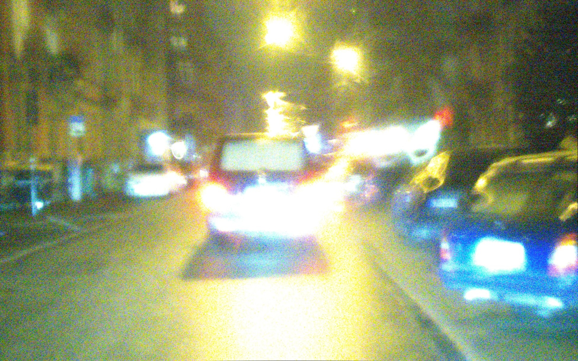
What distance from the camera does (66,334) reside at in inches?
346

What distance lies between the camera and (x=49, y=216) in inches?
1041

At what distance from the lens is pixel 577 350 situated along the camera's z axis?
8025mm

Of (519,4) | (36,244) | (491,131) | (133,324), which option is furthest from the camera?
(491,131)

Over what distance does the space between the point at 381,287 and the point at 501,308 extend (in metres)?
3.87

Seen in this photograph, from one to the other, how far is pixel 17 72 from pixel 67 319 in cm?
2285

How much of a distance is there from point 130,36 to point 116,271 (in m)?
42.5

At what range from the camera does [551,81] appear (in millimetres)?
31511

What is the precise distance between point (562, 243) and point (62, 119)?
31656 millimetres

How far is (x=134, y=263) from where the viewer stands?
14589 mm

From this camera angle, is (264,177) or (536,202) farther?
(264,177)

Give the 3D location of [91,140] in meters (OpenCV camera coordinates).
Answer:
(-7.44, -1.39, 39.13)

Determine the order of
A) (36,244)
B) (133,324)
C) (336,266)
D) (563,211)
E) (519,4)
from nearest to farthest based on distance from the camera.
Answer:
1. (563,211)
2. (133,324)
3. (336,266)
4. (36,244)
5. (519,4)

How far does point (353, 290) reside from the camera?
12.1 metres

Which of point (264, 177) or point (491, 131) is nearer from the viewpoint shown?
point (264, 177)

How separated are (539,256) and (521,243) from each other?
0.18 meters

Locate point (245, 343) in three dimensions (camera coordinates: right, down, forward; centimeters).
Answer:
(-34, 136, 848)

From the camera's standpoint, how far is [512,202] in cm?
867

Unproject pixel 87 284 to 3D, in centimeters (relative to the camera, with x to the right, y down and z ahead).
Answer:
(-236, 127, 1221)

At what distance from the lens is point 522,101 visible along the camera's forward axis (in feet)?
106

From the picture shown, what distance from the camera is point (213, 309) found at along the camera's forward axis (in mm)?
10348

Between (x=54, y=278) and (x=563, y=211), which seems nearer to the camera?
(x=563, y=211)

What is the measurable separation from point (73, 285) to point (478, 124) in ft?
146
